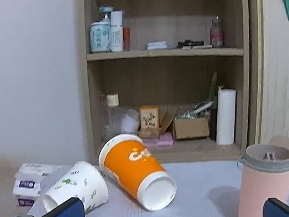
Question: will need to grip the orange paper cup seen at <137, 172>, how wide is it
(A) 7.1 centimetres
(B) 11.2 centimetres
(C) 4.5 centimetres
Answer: A

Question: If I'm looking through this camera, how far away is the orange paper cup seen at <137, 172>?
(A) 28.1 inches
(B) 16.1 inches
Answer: B

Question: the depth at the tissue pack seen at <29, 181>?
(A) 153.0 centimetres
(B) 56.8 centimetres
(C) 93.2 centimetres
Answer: C

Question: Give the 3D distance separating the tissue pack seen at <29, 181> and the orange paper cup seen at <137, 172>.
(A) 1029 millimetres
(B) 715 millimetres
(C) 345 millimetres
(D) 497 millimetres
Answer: B

